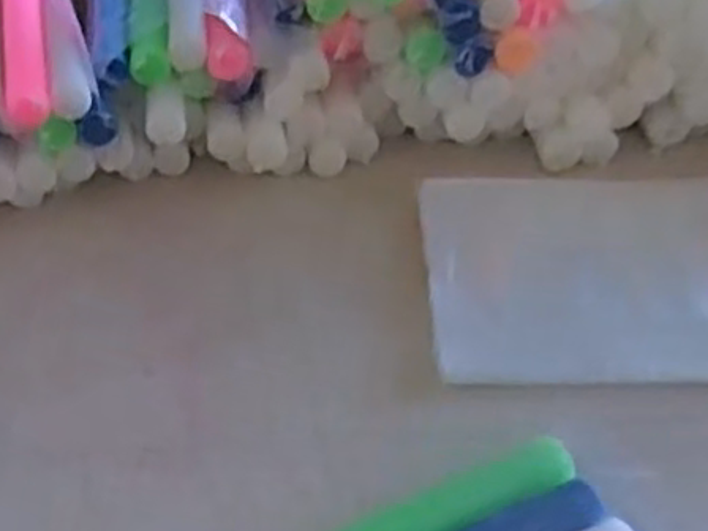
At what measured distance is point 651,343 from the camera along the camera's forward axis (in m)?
0.53

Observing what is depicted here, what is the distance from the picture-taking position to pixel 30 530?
16.61 inches

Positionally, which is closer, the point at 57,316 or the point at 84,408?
the point at 84,408

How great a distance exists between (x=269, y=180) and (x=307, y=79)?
0.07 m

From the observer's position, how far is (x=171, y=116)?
0.58 metres

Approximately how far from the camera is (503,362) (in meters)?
0.51

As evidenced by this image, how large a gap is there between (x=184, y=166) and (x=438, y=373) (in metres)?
0.23

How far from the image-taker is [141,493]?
0.44 m

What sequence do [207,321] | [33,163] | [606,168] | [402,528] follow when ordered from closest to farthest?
[402,528] < [207,321] < [33,163] < [606,168]

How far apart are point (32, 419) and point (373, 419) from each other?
16.5cm

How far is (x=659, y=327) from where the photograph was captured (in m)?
0.53

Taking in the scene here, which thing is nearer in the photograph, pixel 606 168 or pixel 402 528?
pixel 402 528

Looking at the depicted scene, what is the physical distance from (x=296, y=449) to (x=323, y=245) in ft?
0.46

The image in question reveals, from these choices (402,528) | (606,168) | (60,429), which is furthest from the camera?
(606,168)

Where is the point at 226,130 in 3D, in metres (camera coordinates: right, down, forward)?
(-0.076, -0.080, 0.610)

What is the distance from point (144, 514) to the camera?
43.1 cm

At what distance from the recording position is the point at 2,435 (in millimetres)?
464

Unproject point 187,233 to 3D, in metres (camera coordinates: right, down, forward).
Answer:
(-0.097, -0.019, 0.586)

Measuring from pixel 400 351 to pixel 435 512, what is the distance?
0.348 ft

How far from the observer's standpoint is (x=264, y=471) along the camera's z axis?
1.498 feet

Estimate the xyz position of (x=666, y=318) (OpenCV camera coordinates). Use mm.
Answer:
(155, 28, 538)

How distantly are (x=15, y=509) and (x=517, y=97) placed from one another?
370 millimetres

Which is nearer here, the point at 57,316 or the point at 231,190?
the point at 57,316
